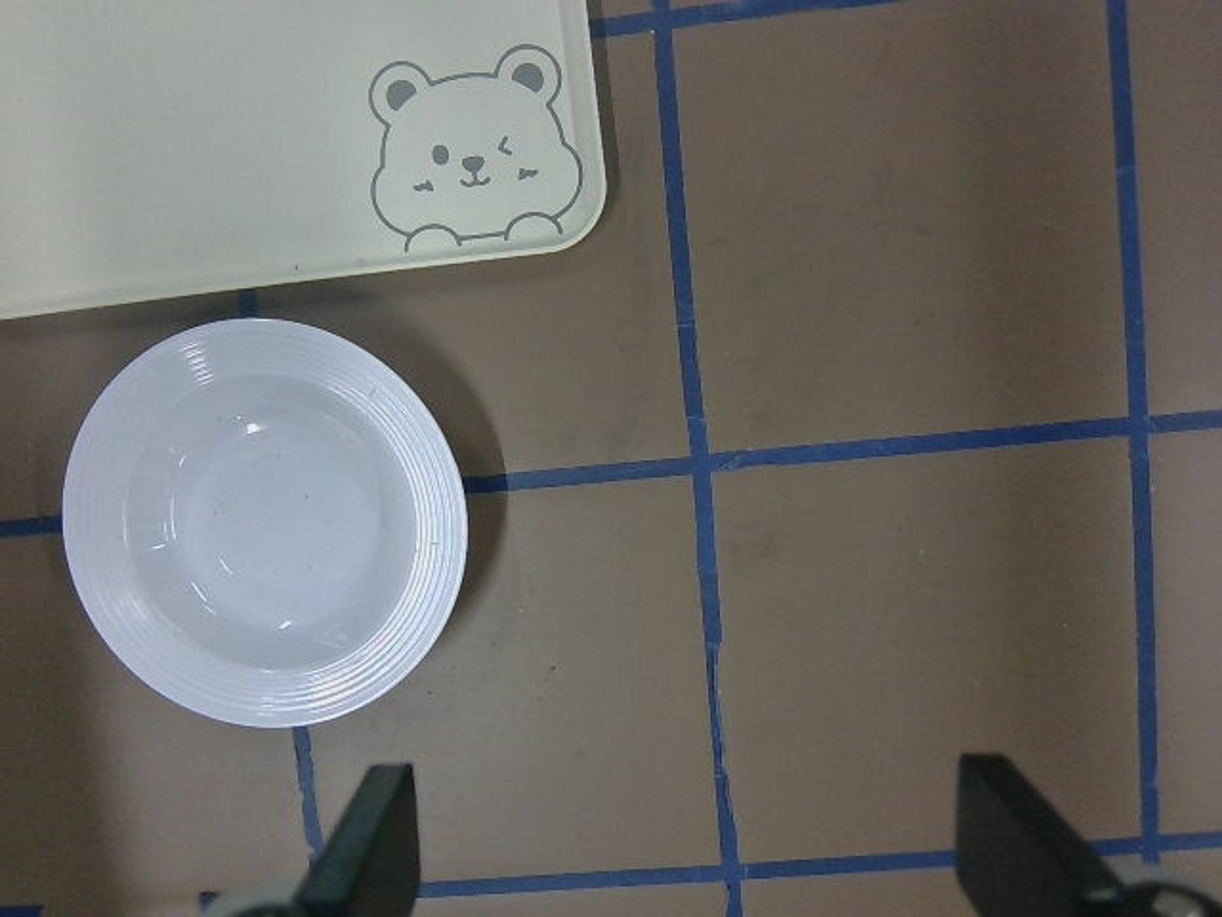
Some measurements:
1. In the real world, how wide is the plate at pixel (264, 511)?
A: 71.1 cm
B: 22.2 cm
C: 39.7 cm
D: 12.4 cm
B: 22.2 cm
